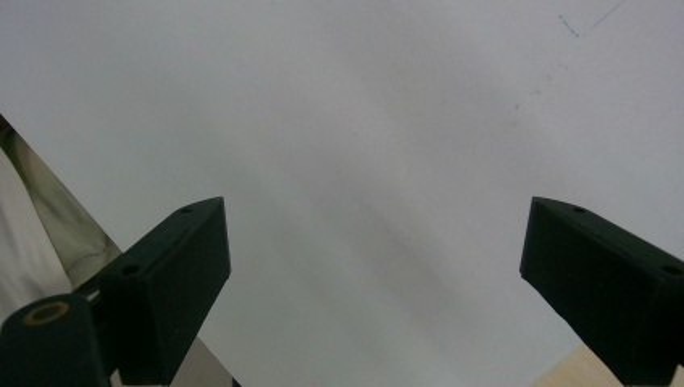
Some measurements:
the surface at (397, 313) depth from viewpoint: 18 cm
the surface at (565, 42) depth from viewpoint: 17 cm
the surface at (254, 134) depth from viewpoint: 18 cm
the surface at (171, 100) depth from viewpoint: 18 cm
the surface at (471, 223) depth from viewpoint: 18 cm
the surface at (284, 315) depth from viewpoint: 18 cm
